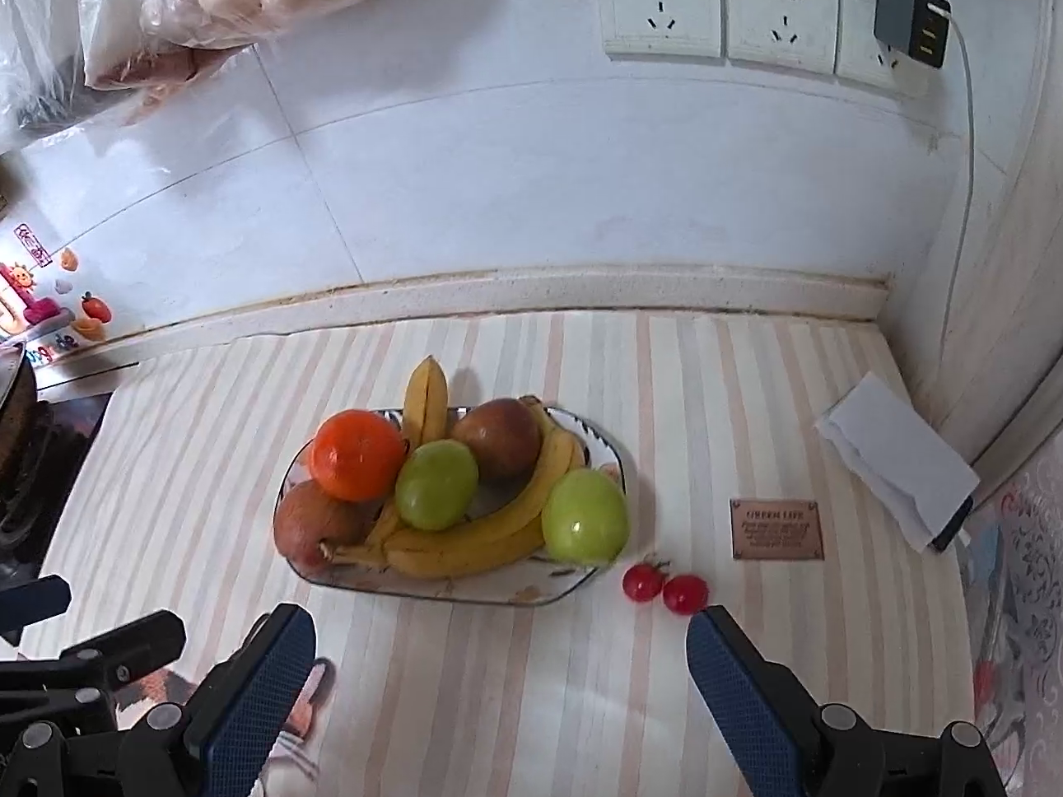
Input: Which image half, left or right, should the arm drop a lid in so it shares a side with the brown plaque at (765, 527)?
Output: right
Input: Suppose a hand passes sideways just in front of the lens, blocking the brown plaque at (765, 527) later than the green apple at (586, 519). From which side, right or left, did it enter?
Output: left
